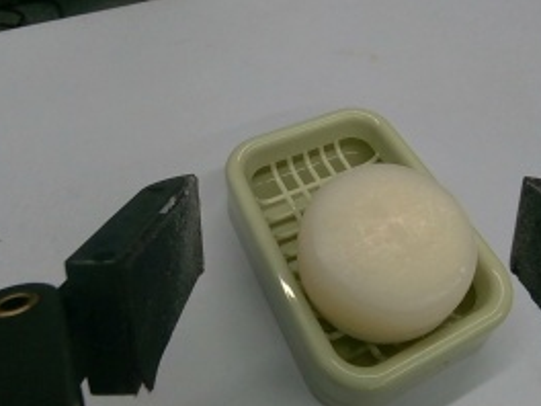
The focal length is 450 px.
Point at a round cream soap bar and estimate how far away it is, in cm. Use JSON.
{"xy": [388, 245], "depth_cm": 15.6}
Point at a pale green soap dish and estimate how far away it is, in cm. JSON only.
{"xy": [357, 372], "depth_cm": 14.8}
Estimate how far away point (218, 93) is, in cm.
26.9
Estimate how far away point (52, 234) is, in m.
0.206
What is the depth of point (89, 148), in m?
0.237
